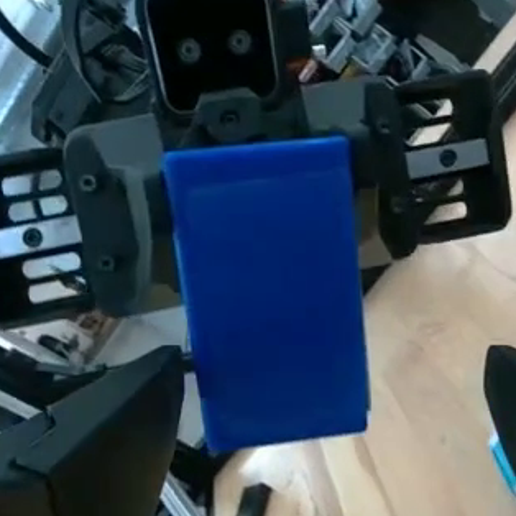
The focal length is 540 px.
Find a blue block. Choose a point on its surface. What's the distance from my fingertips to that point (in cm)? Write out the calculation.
Where the fingertips would meet: at (333, 369), depth ~ 10.9 cm
Blue block: at (267, 290), depth ~ 10.8 cm
Ahead = object depth - fingertip depth = 10.8 - 10.9 = -0.1 cm
Right of the fingertips ~ -1.3 cm
Down from the fingertips ~ -1.6 cm
Total distance = sqrt(ahead**2 + right**2 + down**2) = sqrt((-0.1)**2 + (-1.3)**2 + (-1.6)**2) = 2.1 cm
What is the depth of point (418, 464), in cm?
40.2
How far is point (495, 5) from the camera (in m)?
2.498
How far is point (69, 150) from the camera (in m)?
0.159
